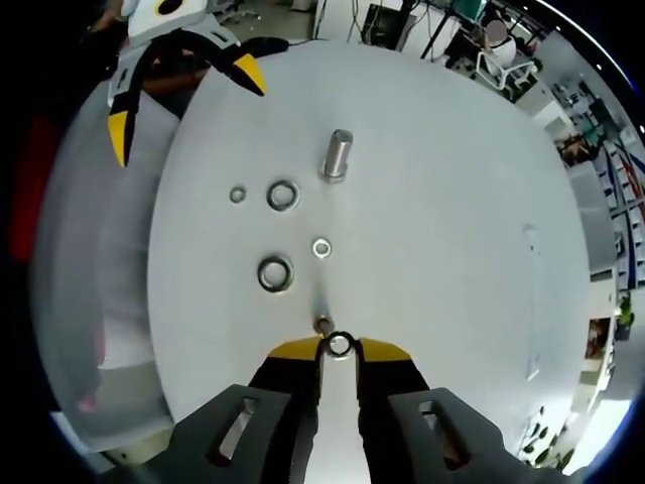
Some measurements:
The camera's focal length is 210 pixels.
From this vantage point, how far off is point 153,311?
(1) 10 inches
(2) 5 inches
(3) 3 inches
(4) 7 inches
Answer: 4
How far does the camera sit from point 261,353?
(1) 15 inches
(2) 7 inches
(3) 3 inches
(4) 2 inches
Answer: 2
What's the range from the camera to point 337,73?
(1) 22 inches
(2) 11 inches
Answer: 2
